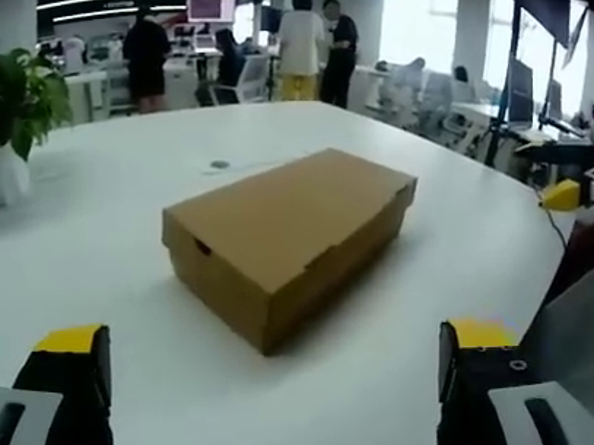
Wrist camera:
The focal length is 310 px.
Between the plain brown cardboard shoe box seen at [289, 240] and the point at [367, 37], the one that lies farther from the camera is the point at [367, 37].
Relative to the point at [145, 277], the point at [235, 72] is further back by 233.9 cm.
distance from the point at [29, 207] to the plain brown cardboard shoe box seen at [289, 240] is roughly 50.0 cm
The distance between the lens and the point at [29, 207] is 40.7 cm.
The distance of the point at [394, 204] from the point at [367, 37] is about 584.4 cm.
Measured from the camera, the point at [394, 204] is 37.1 cm away.
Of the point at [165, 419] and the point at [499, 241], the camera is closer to the point at [165, 419].
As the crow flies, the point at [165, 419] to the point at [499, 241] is 53.6 cm.
